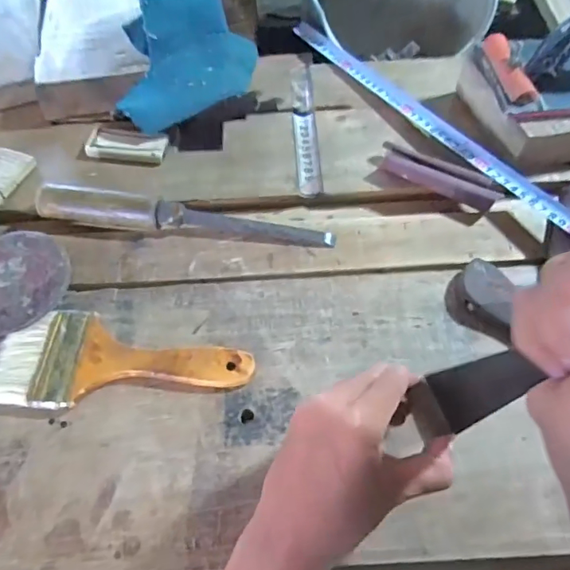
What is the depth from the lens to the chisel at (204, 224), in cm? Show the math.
Opposite edges: (35, 199), (335, 237)
Physical size across the view ~ 25.8 cm
Apparent size = sqrt((335 - 35)**2 + (237 - 199)**2) = 302 px
Focal length ~ 490 px
Depth = focal length * physical size / apparent size = 490 * 25.8 / 302 = 41.9 cm
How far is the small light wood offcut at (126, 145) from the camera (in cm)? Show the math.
Opposite edges: (86, 141), (166, 149)
Physical size across the view ~ 7.9 cm
Apparent size = sqrt((166 - 86)**2 + (149 - 141)**2) = 80 px
Depth = focal length * physical size / apparent size = 490 * 7.9 / 80 = 48.4 cm
